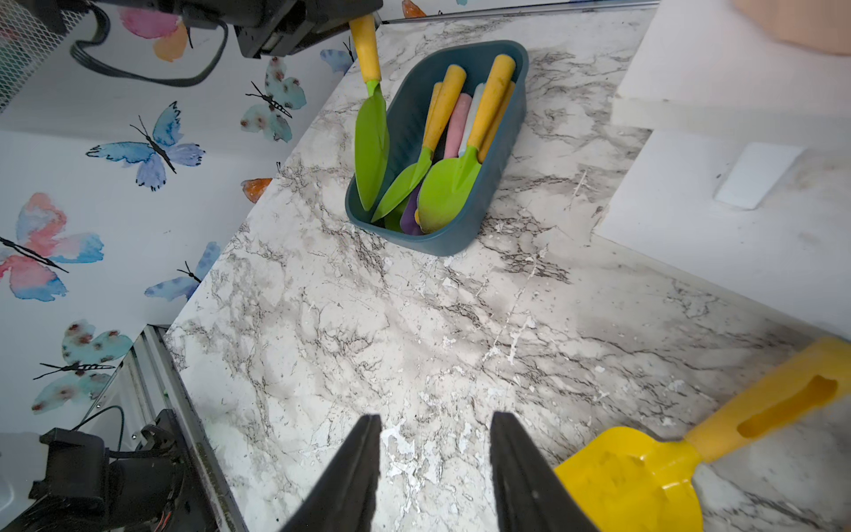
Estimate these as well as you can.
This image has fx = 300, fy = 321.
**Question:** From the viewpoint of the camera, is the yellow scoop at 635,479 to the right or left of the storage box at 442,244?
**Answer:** Right.

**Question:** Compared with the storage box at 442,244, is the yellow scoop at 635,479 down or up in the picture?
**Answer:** Down.

